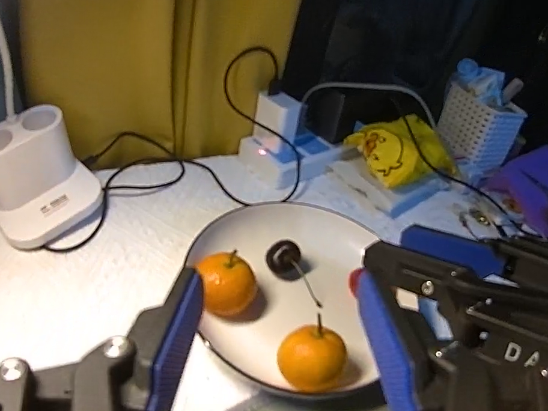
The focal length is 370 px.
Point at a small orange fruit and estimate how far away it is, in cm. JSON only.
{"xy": [228, 279], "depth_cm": 23.4}
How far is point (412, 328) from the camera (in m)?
0.084
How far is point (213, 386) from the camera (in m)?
0.207
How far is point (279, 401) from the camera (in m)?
0.204
